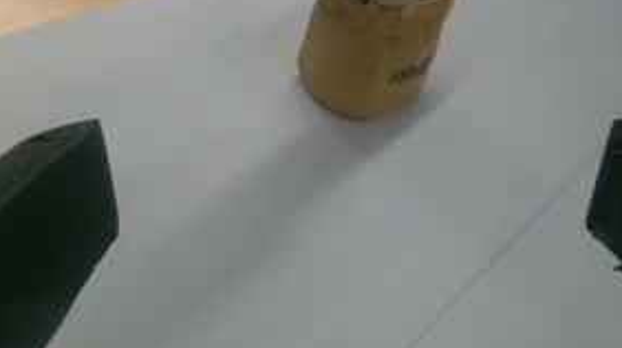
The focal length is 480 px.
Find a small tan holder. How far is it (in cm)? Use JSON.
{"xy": [369, 49], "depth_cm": 25.4}
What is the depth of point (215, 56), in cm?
31.4
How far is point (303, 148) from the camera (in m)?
0.275
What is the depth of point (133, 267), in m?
0.216
